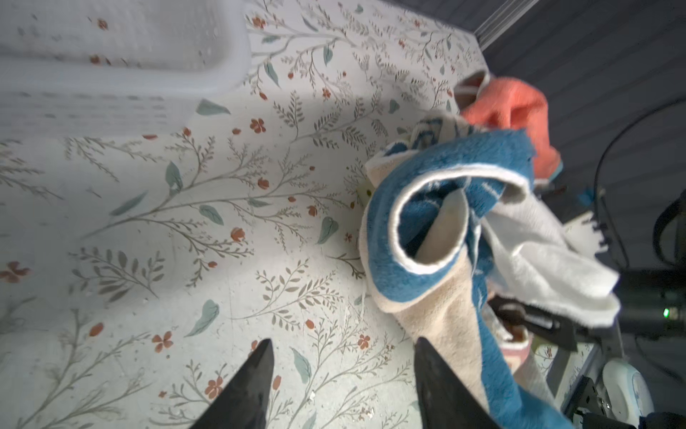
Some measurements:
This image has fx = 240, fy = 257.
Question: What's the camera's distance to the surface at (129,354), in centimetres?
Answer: 16.2 centimetres.

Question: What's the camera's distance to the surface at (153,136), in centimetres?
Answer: 20.2 centimetres.

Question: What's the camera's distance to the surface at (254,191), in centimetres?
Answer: 23.2 centimetres.

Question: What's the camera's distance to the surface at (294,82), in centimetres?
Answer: 29.1 centimetres.

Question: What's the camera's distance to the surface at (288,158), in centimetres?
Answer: 26.0 centimetres.

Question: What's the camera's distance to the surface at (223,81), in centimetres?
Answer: 13.5 centimetres.

